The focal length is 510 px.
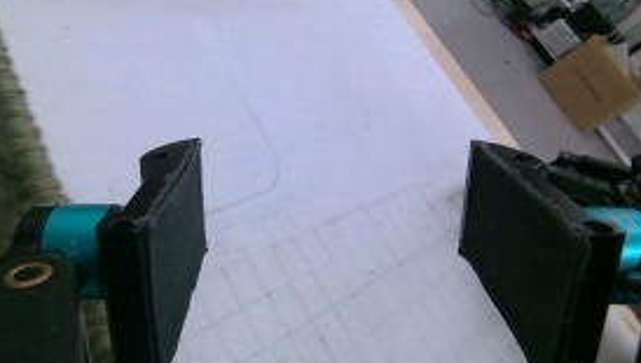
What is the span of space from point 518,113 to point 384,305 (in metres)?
2.45

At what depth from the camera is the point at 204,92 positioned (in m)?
0.34

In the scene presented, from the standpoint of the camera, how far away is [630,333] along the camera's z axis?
1.769 ft

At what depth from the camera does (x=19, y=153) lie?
11.4cm

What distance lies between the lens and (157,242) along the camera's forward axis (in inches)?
2.95

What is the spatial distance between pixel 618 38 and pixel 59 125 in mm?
3767

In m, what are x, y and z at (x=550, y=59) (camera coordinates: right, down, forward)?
(1.472, -0.785, 3.318)

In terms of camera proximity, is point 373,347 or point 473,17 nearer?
point 373,347

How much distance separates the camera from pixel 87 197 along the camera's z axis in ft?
0.81

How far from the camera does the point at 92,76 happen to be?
28.6 cm

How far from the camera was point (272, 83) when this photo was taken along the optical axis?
39.0 cm

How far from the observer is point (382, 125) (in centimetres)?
45.7

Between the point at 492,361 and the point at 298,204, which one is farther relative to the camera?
the point at 492,361

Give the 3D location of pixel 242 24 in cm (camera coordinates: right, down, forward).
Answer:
(-6.4, -12.8, 40.5)

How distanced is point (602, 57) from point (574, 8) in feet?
2.61

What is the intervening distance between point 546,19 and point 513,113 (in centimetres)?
126.3

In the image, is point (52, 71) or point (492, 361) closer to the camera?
point (52, 71)

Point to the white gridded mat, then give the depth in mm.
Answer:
(258, 85), 376 mm
